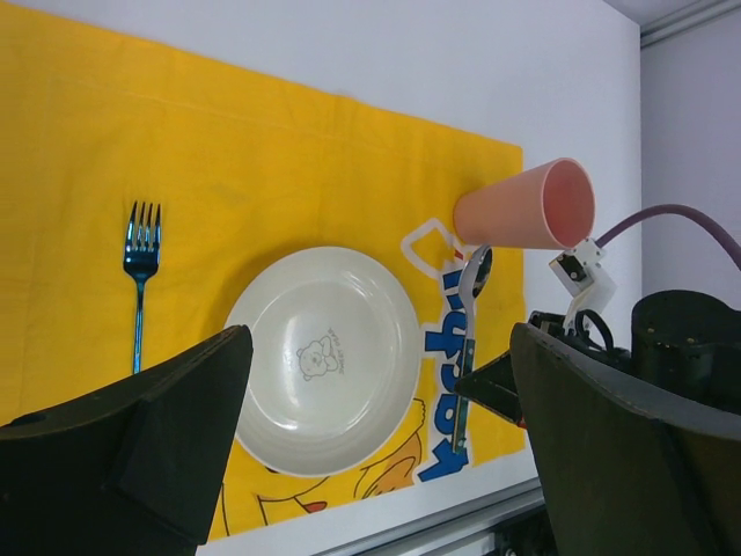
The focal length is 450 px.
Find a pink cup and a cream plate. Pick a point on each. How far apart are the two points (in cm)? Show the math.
Pink cup: pixel (541, 207), depth ≈ 40.2 cm
Cream plate: pixel (330, 317), depth ≈ 41.9 cm
Gap across the image ≈ 21.4 cm
Depth gap = 41.9 - 40.2 = 1.7 cm
Distance = √(gap across the image² + depth gap²) = √(21.4² + 1.7²) = 21.5 cm
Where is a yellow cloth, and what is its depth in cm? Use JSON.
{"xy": [263, 167], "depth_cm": 38.9}
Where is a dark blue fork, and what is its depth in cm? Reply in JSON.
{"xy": [142, 243], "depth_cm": 33.6}
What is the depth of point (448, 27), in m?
0.515
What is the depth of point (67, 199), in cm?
31.0
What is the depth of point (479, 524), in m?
0.532
